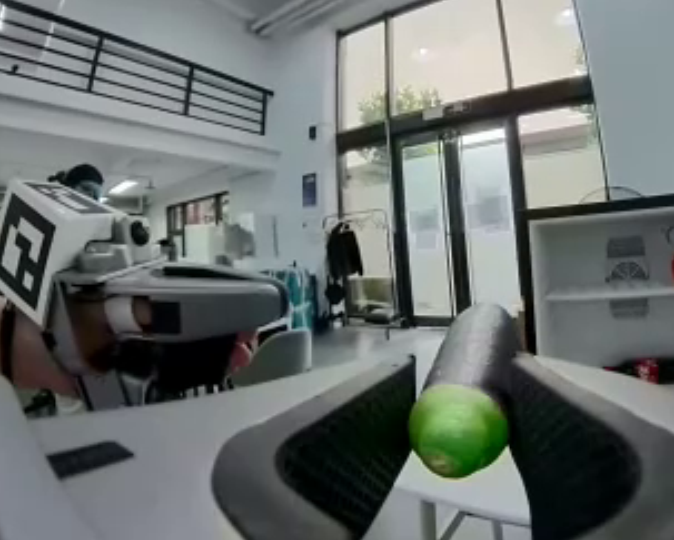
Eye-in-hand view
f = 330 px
**Which is closer: the spot at (472, 281), the spot at (388, 241)?
A. the spot at (388, 241)
B. the spot at (472, 281)**
B. the spot at (472, 281)

**How much farther away does the spot at (421, 130) sit than the spot at (663, 170)?
A. 1.98 m
B. 3.34 m
C. 1.17 m
D. 5.64 m**
A. 1.98 m

**Estimate the camera's range to the spot at (557, 18).
A. 2.48 m
B. 3.78 m**
A. 2.48 m

**If I'm looking through this camera, how far away is the spot at (648, 150)?
A. 1.41 m
B. 1.99 m**
B. 1.99 m

